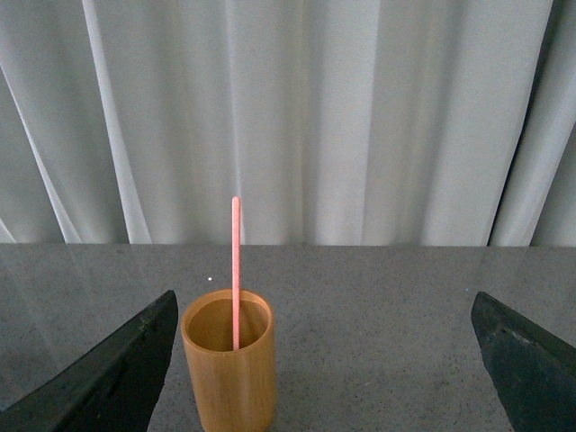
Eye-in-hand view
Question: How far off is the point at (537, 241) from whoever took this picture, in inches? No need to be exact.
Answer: About 25 in from the camera.

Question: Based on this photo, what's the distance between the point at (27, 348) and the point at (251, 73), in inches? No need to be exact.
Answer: I get 18 in.

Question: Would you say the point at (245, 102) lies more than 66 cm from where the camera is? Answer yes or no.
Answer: no

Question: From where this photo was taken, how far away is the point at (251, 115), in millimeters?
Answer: About 523 mm from the camera.

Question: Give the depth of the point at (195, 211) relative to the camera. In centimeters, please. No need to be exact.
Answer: Close to 65 cm.

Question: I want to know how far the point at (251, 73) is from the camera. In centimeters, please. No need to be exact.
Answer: Estimated at 50 cm.

